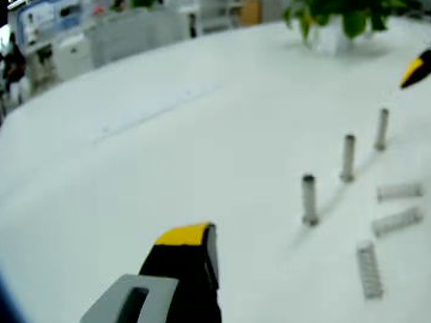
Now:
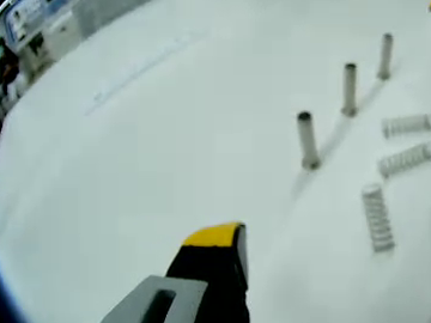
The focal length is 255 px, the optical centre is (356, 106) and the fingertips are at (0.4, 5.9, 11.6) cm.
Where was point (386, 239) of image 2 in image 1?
[377, 288]
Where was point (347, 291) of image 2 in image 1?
out of view
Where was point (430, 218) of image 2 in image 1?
[417, 271]
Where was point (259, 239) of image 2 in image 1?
[255, 282]
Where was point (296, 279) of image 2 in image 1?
[290, 321]
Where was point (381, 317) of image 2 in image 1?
out of view
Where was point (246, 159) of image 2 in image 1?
[249, 211]
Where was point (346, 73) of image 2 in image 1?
[346, 143]
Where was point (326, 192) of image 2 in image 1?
[323, 246]
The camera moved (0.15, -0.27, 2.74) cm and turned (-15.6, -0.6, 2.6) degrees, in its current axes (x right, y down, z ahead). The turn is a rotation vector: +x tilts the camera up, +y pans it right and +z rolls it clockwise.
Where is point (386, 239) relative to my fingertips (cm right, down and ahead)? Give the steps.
Match in image 1: (377, 288)
Lens distortion: too large to triangulate
Depth ≈ 16.8 cm
Right of the camera ≈ 2.2 cm
Down from the camera ≈ 9.8 cm
From the fingertips = (right, down, depth) − fingertips = (2.2, 9.8, 16.8) − (0.4, 5.9, 11.6) = (1.8, 3.9, 5.2) cm
Between the fingers? no
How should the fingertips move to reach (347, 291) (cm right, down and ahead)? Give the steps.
Match in image 1: out of view, so can't triangulate
Depth ≈ 13.8 cm
Right of the camera ≈ -0.6 cm
Down from the camera ≈ 12.4 cm
From the fingertips = (right, down, depth) − fingertips = (-0.6, 12.4, 13.8) − (0.4, 5.9, 11.6) = (-1.0, 6.5, 2.2) cm
Between the fingers? no
